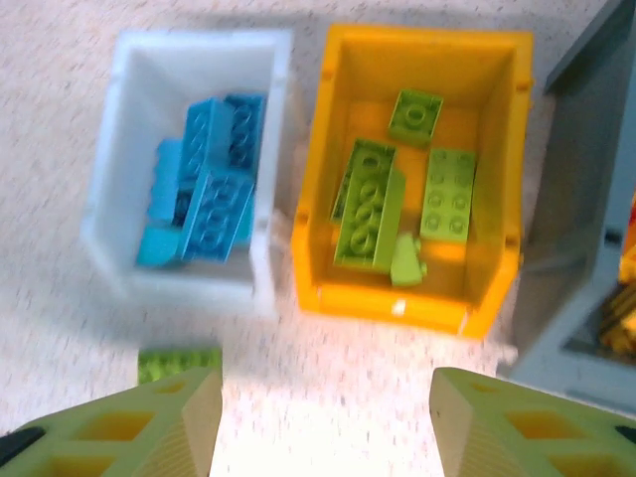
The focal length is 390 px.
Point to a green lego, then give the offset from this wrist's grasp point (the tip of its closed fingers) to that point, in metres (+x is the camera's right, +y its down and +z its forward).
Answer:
(180,361), offset (-0.104, 0.053, 0.193)

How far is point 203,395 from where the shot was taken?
80 millimetres

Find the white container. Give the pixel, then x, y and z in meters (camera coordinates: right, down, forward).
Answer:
(200,283), at (-0.079, 0.027, 0.257)

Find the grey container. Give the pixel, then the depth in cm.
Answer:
(576, 249), 18.3 cm

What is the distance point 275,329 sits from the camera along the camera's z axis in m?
0.291

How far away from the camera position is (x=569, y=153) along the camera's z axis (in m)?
0.236

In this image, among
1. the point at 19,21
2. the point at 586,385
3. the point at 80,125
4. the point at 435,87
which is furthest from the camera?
the point at 19,21

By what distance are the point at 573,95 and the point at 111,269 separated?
325 mm

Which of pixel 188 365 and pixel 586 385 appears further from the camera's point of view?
pixel 188 365

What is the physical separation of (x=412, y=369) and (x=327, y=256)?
100mm

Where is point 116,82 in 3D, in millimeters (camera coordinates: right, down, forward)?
(-133, -104, 252)

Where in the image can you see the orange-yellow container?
(397, 303)

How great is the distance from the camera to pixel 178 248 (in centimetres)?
27.6

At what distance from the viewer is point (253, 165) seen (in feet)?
0.928

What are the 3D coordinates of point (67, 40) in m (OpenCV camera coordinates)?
(-0.236, -0.189, 0.359)

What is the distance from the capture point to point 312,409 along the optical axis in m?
0.279

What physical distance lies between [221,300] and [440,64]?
0.689 ft

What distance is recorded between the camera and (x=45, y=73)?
0.357m

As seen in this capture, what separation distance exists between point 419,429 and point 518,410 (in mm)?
224

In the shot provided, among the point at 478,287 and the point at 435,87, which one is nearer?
the point at 478,287

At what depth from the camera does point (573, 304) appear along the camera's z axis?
0.174m
